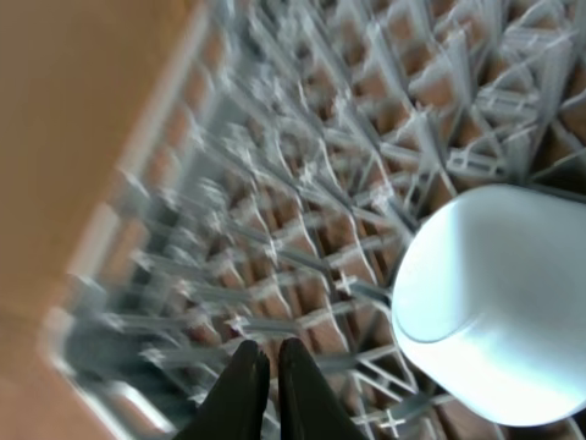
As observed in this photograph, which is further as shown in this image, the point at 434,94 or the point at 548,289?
the point at 434,94

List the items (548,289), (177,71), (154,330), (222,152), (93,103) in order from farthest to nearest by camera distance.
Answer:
(93,103)
(222,152)
(154,330)
(177,71)
(548,289)

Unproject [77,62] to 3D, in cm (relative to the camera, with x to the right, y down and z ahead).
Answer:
(-25.7, -18.7, 45.2)

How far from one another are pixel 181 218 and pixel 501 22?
31.6cm

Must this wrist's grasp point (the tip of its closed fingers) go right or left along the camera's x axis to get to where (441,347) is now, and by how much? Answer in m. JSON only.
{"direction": "right", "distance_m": 0.079}

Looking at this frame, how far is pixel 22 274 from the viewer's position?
0.480 metres

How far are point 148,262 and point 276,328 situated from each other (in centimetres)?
14.2

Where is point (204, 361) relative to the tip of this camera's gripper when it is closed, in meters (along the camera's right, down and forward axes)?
(-0.071, 0.090, 0.248)

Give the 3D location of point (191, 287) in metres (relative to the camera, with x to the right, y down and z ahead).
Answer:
(-0.098, 0.065, 0.374)

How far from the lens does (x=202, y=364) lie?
342mm

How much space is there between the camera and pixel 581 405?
173 mm

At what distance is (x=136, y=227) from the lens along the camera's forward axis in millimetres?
353

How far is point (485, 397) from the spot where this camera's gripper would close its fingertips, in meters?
0.142

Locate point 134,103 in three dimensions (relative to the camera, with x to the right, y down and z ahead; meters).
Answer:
(-0.217, -0.159, 0.527)

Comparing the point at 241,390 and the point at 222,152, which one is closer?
the point at 241,390

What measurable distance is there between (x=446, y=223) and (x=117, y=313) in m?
0.295

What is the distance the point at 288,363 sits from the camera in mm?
79

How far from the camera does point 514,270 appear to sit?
7.31 inches

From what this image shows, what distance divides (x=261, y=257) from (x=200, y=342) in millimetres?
99

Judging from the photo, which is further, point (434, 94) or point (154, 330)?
point (154, 330)

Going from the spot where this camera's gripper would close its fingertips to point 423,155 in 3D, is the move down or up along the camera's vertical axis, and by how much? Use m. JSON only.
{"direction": "up", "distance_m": 0.081}

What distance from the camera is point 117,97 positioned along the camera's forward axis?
50.6 cm

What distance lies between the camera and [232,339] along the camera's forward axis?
34.5 cm

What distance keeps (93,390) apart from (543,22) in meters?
0.434

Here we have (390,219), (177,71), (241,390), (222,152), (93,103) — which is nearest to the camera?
(241,390)

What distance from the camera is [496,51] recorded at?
30.6 centimetres

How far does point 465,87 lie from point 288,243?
7.19 inches
